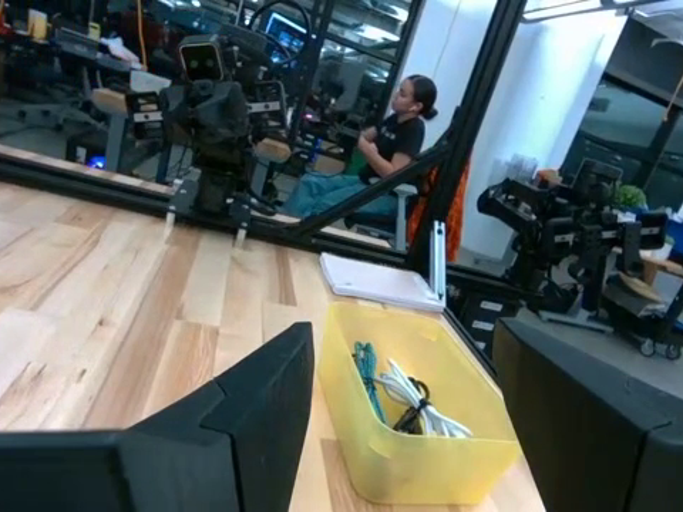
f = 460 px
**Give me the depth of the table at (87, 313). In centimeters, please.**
43 cm

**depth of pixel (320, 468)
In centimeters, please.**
33 cm

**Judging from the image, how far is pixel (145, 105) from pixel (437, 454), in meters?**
0.49 m

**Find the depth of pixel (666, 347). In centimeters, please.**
343 cm

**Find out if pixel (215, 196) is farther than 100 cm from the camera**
Nope

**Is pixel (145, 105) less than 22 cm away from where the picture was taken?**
Nope

